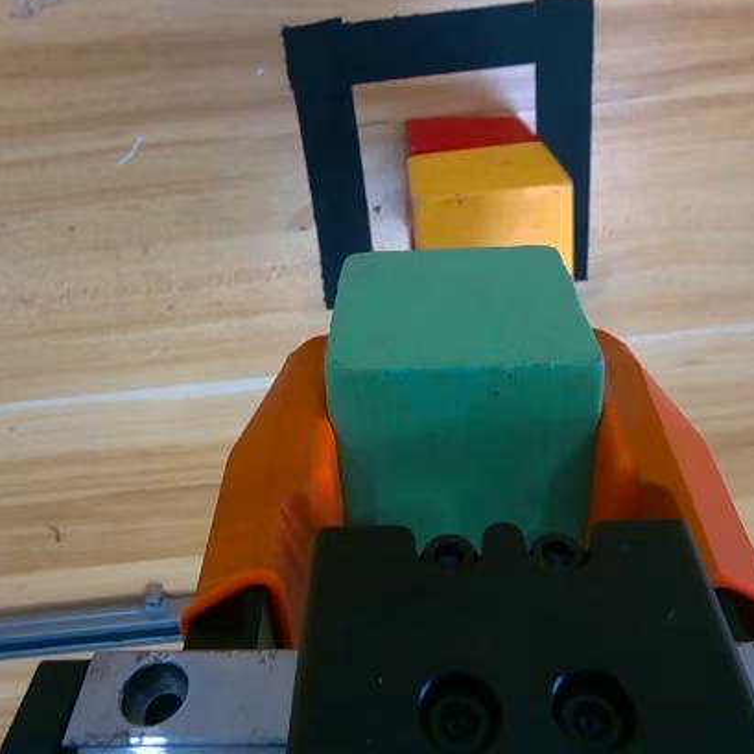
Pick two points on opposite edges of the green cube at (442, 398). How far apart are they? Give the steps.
Physical size ~ 4.0 cm
Endpoints: (329, 401), (604, 394)
Apparent size = sqrt((604 - 329)**2 + (401 - 394)**2) = 275 px
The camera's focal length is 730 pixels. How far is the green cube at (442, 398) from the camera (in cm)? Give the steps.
Depth = focal length * physical size / apparent size = 730 * 4.0 / 275 = 10.6 cm
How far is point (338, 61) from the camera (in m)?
0.241
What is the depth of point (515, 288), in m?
0.119
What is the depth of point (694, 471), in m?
0.097
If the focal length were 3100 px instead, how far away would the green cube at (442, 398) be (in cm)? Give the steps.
Depth = focal length * physical size / apparent size = 3100 * 4.0 / 275 = 45.1 cm
